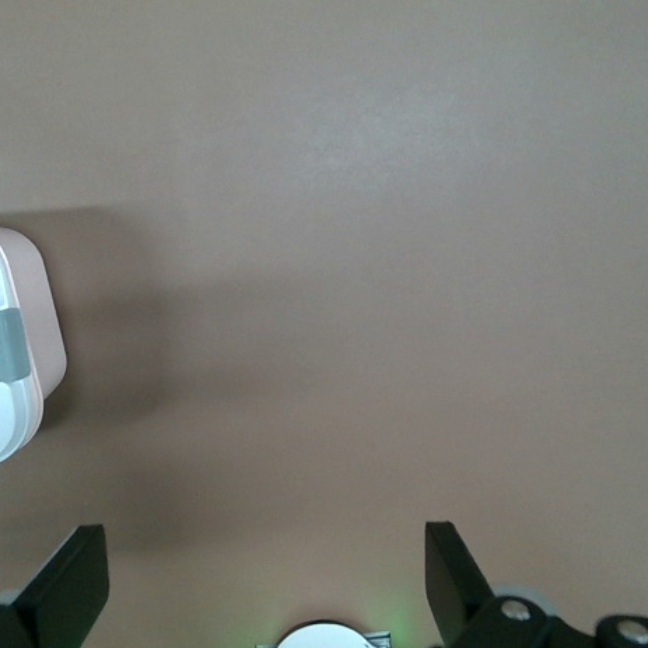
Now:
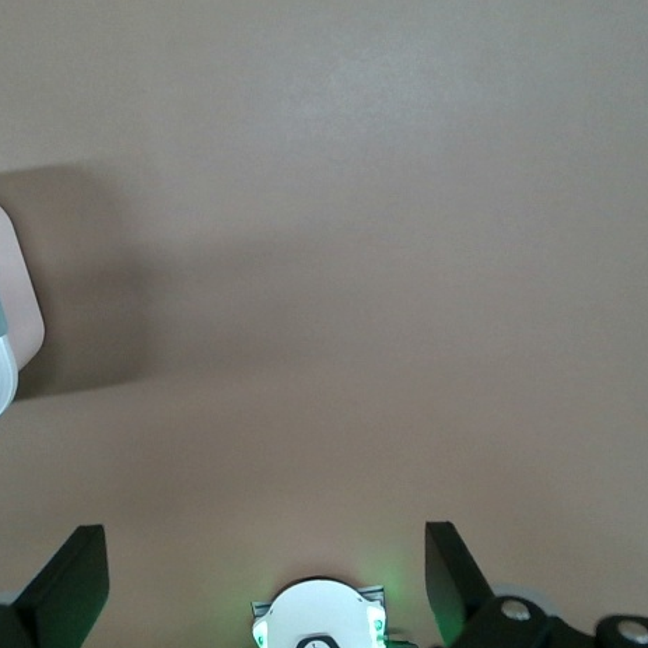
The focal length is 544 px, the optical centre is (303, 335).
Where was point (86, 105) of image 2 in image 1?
[119, 151]
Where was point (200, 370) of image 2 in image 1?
[216, 407]
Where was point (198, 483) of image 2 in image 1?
[208, 520]
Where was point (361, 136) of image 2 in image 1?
[381, 187]
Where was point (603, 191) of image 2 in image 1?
[613, 245]
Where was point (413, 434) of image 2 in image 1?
[423, 477]
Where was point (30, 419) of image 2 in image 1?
[48, 451]
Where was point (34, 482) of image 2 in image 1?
[45, 513]
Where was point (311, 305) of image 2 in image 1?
[327, 347]
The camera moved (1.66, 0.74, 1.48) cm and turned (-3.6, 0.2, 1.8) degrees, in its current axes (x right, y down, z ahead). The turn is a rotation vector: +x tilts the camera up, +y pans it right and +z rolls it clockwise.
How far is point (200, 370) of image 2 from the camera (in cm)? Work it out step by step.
Match in image 1: (216, 407)
Lens distortion: small
With the camera's turn undone = (216, 407) rotated by (3.6, -0.2, -1.8) degrees = (216, 375)
Parallax in x = 216 - 200 = 16 px
Pixels from centre = 216 - 303 = -87 px
Depth = (focal length · move right - pixels from centre · move ahead) / parallax = (544 · 1.66 - (-87) · 1.48) / 16 = (903.04 - (-128.76)) / 16 = 1031.8 / 16 = 64.5 cm
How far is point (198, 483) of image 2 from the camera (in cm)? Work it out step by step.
Match in image 1: (208, 520)
Lens distortion: small
With the camera's turn undone = (208, 520) rotated by (3.6, -0.2, -1.8) degrees = (213, 486)
Parallax in x = 213 - 198 = 15 px
Pixels from centre = 213 - 303 = -90 px
Depth = (focal length · move right - pixels from centre · move ahead) / parallax = (544 · 1.66 - (-90) · 1.48) / 15 = (903.04 - (-133.2)) / 15 = 1036.24 / 15 = 69.1 cm
